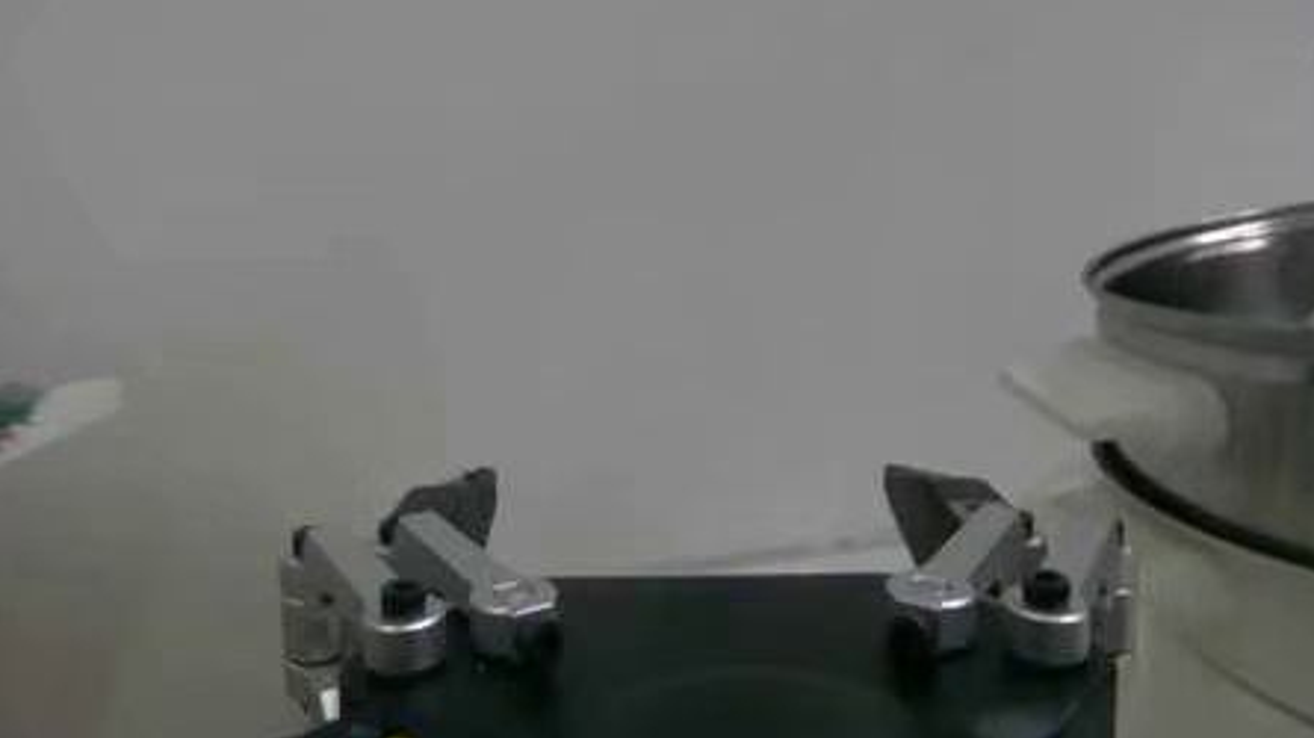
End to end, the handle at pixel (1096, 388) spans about 79 mm.
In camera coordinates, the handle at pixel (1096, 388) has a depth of 336 mm.
